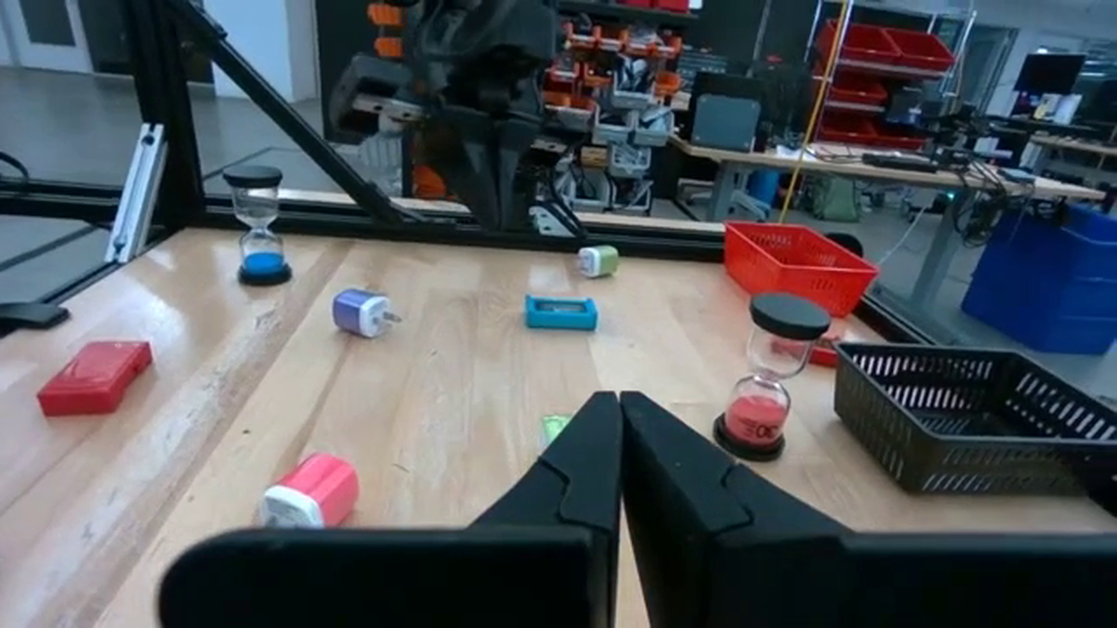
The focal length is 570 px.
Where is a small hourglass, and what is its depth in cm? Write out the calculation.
Location: (253, 180)
Endpoints: (252, 166), (262, 284)
Size in pixels = √((262 - 252)² + (284 - 166)²) = 118 px
True size ≈ 10.2 cm
Distance = focal length · true size / size in pixels = 570 · 10.2 / 118 = 49.3 cm
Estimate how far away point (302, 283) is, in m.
0.519
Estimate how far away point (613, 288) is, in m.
0.587
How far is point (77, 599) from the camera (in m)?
0.228
